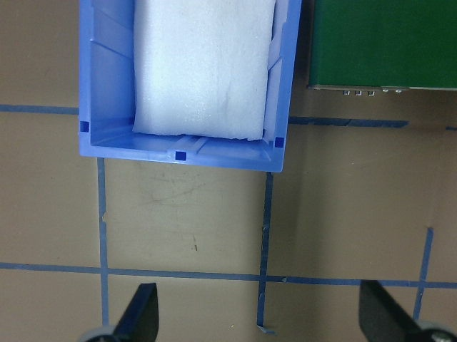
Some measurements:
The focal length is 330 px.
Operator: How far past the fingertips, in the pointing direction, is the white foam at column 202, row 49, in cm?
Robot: 26.4 cm
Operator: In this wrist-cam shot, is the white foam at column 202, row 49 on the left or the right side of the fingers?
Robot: Left
